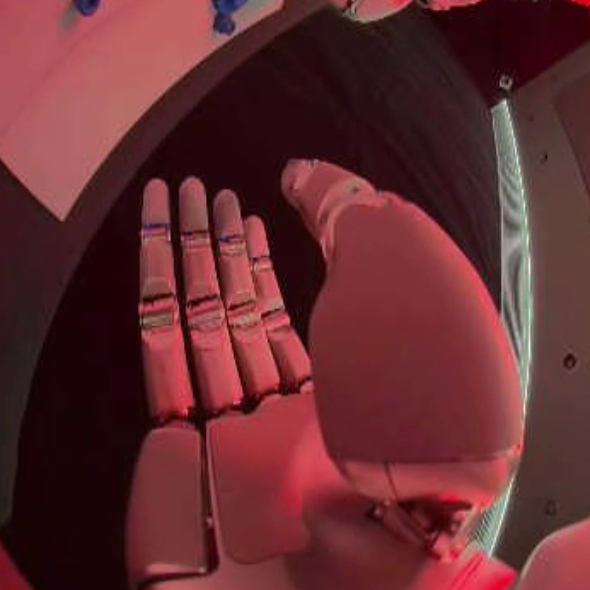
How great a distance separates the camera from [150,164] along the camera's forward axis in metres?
0.254

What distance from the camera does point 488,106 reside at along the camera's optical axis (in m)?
1.700

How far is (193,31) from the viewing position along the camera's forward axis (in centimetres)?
16.0

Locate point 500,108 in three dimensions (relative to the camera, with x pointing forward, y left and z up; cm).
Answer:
(157.3, -237.9, 169.4)

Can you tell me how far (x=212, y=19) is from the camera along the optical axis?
0.551 feet

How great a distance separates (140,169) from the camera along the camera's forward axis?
244mm

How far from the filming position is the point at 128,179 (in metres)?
0.234

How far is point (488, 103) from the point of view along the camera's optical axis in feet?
5.477

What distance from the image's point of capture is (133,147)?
0.688 ft

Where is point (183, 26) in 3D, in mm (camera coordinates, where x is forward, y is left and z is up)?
(144, 118, 199)

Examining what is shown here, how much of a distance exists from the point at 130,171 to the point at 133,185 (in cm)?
1.6

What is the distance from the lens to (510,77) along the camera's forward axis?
1276 millimetres

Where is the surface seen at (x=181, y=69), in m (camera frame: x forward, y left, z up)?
(0.189, 0.136, 0.195)
